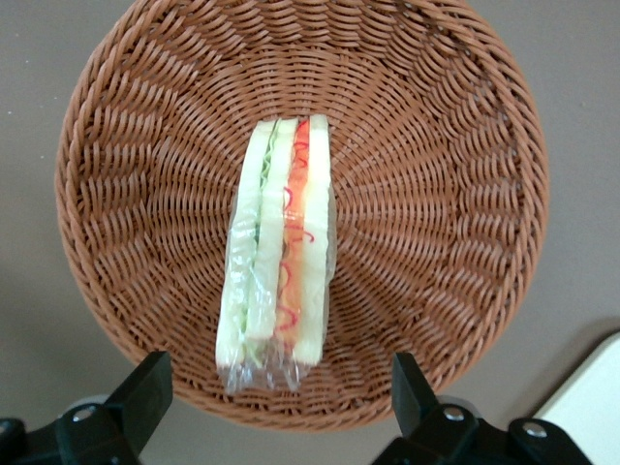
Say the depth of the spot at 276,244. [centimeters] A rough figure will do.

Roughly 19 centimeters.

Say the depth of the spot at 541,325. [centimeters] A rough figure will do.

Roughly 29 centimeters.

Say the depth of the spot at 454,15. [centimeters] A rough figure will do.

Roughly 20 centimeters.

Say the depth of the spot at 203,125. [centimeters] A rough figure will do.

Roughly 25 centimeters.

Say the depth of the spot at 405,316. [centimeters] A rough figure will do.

Roughly 28 centimeters.

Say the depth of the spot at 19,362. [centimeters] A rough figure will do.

Roughly 31 centimeters.

